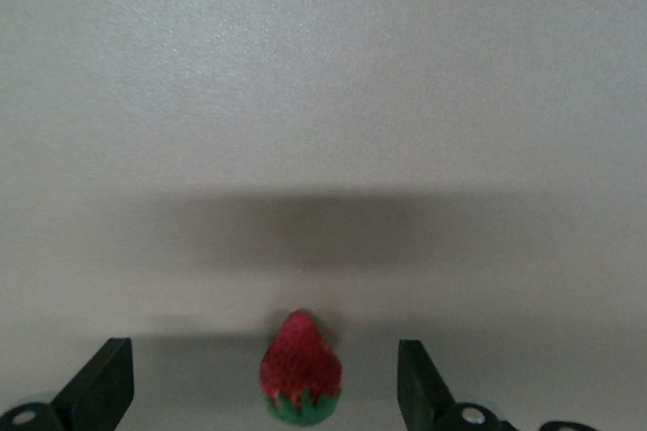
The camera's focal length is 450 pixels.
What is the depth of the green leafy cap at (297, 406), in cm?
16.5
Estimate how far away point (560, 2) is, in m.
0.17
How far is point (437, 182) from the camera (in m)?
0.17
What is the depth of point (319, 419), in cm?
16.1
